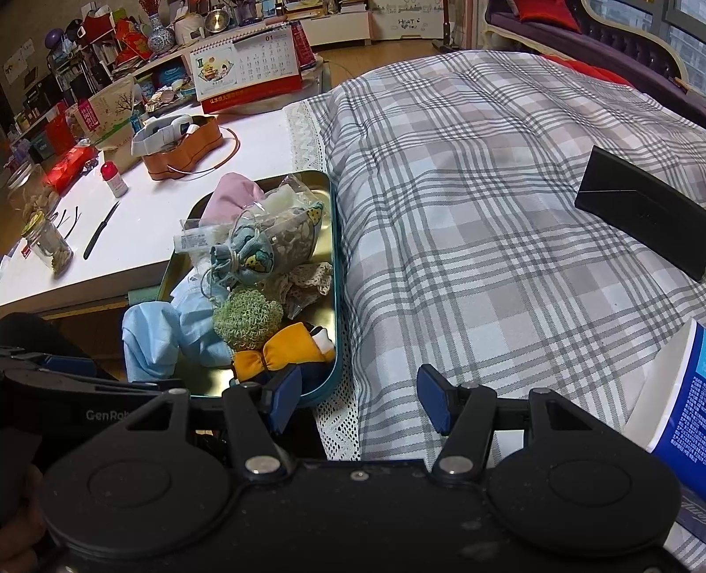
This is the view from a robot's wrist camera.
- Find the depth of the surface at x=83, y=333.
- 59.5 centimeters
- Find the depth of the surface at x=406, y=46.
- 192.7 centimeters
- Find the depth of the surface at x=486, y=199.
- 27.7 centimeters
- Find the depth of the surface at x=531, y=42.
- 120.5 centimeters
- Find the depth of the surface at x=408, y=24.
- 189.2 centimeters
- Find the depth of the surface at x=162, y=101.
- 78.6 centimeters
